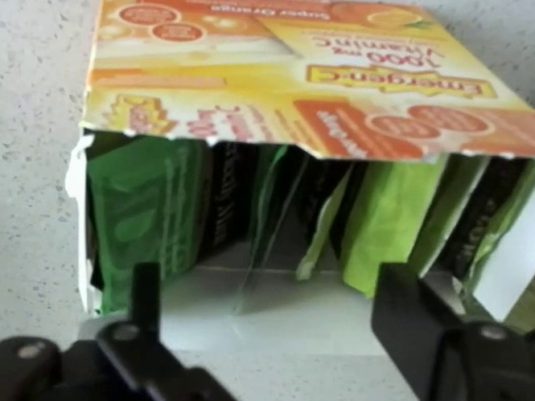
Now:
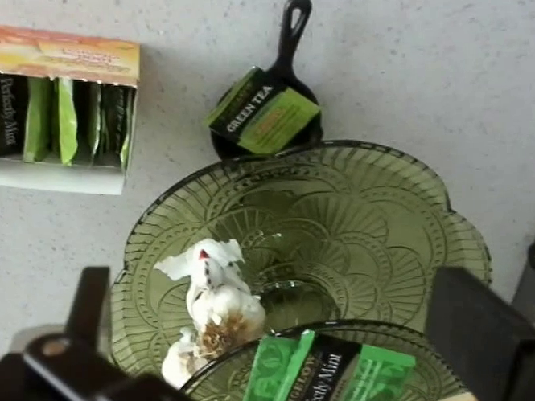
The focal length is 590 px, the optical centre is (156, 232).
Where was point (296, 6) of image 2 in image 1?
out of view
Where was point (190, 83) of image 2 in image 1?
hidden
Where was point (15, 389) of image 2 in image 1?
on the gripper
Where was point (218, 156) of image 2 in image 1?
hidden
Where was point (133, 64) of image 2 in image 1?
[483, 74]
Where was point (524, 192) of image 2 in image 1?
out of view
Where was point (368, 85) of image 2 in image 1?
out of view
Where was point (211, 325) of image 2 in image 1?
out of view
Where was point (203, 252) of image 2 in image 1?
out of view
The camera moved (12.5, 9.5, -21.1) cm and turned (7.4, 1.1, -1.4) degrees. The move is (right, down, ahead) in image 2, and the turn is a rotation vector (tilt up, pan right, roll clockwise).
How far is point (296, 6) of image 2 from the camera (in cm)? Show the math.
Same point in image 1: out of view, so can't triangulate
Depth by eye ≈ 44.9 cm
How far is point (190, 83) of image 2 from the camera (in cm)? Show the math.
Same point in image 1: hidden, so can't triangulate
Depth by eye ≈ 50.0 cm
